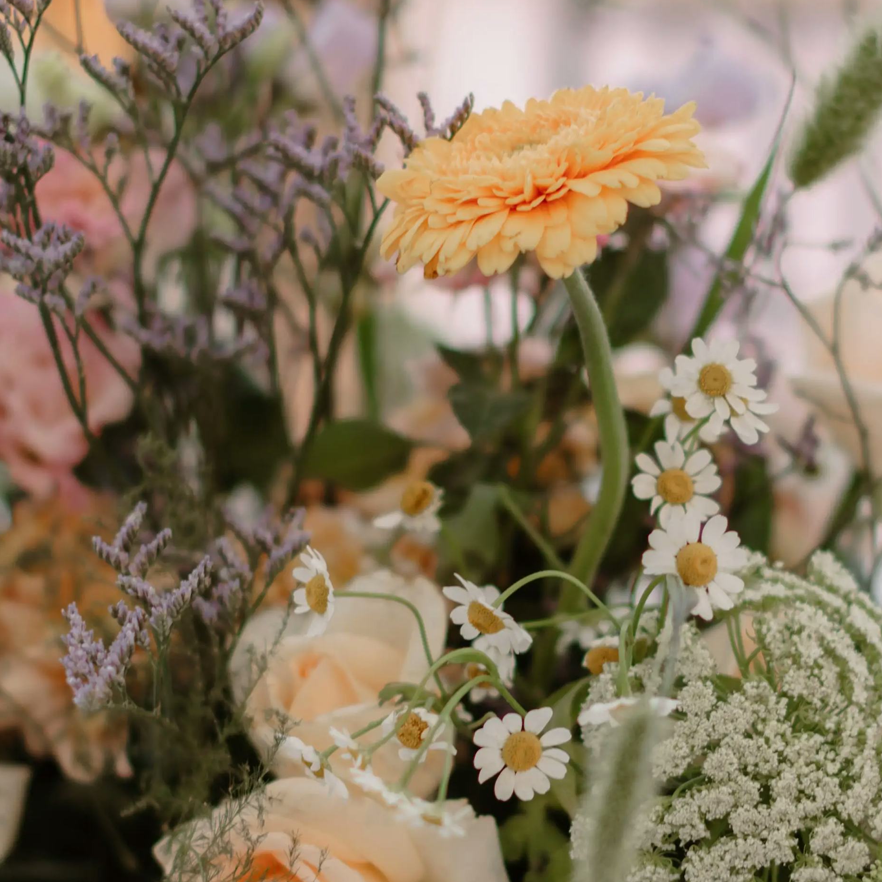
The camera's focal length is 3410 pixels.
In camera coordinates, the surface at (632, 288) has a depth of 811 mm.
From the viewpoint of this photo, the flower stem at (604, 430) is 692 mm away.
Between the surface at (3, 422) and the surface at (864, 730), the one lying at greater depth is the surface at (3, 422).
The z-distance from the camera to the white lace flower cluster at (799, 787) is 657 mm.
